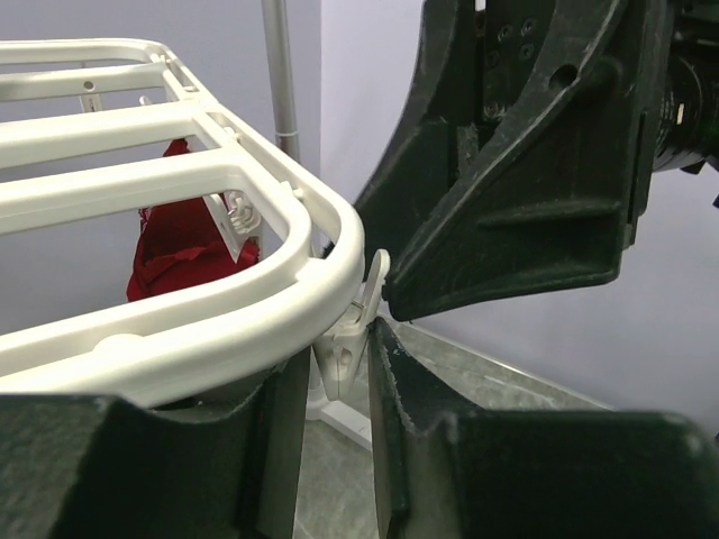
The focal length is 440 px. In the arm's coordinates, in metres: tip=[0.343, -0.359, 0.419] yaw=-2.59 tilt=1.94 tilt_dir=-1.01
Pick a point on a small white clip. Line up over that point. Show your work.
Small white clip: pixel (342, 348)
Where the gripper would land: (340, 324)
Offset right in the image ≈ 0.001 m
Offset up in the image ≈ -0.015 m
Image right, in the arm's axes = (cos(yaw), sin(yaw)) = (cos(-2.59), sin(-2.59)) = (-0.852, -0.524)
Image up, in the arm's axes = (-sin(yaw), cos(yaw)) = (0.524, -0.852)
Move = offset right * image right + offset up * image up = 0.001 * (-0.852, -0.524) + (-0.015) * (0.524, -0.852) = (-0.009, 0.012) m
Target = tip + move = (0.343, -0.359) + (-0.009, 0.012) = (0.334, -0.347) m
Length of the move = sqrt((-0.009)^2 + 0.012^2) = 0.015 m
Lined up before the move (within 0.02 m)? 0.015 < 0.02, so yes
